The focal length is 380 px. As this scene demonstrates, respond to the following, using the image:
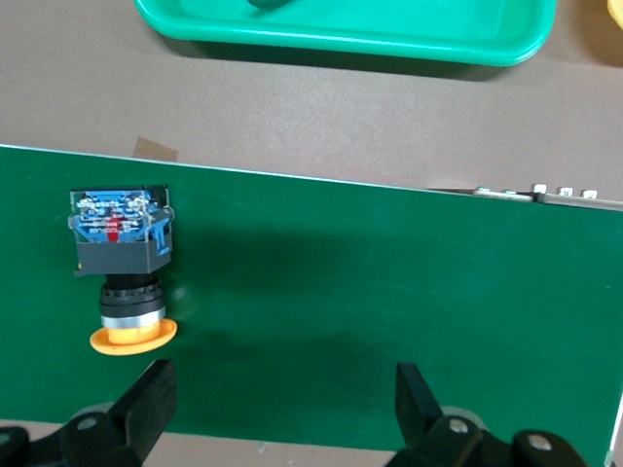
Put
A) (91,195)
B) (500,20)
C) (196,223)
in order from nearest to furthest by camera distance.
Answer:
(91,195) → (196,223) → (500,20)

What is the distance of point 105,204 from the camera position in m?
0.171

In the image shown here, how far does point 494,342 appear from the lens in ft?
0.677

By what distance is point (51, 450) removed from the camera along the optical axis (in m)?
0.100

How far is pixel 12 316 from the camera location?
19.7 centimetres

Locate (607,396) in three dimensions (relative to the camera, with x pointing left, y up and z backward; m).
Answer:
(-0.170, -0.093, -0.216)

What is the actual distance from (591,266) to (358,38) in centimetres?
18.4

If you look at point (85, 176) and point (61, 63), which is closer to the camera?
point (85, 176)

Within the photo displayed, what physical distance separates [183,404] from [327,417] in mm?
79

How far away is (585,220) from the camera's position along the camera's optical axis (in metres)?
0.198

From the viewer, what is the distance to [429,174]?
26.1 centimetres

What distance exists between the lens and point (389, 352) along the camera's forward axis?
0.204 m

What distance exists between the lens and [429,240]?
0.646 feet

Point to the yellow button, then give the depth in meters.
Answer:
[122,267], 0.172 meters

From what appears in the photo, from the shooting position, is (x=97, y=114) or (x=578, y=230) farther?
(x=97, y=114)

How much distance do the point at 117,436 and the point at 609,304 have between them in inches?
9.55

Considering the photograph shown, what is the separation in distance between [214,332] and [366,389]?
89 mm

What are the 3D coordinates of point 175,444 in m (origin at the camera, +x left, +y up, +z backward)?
(0.107, -0.162, -0.289)
